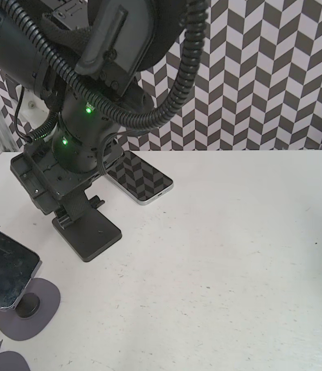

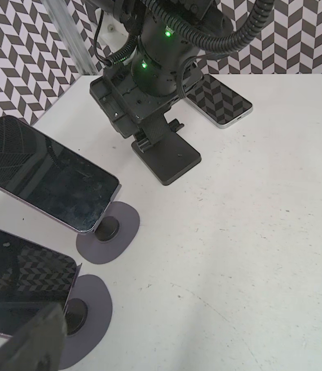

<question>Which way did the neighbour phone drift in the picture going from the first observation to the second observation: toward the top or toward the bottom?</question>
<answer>Toward the top</answer>
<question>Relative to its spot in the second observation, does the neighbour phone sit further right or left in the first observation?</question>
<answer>Left</answer>
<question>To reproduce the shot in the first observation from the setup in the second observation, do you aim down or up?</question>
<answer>Up</answer>
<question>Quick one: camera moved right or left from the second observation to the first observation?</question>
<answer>Right</answer>
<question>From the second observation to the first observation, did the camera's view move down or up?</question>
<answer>Up</answer>
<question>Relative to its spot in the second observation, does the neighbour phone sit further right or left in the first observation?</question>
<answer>Left</answer>
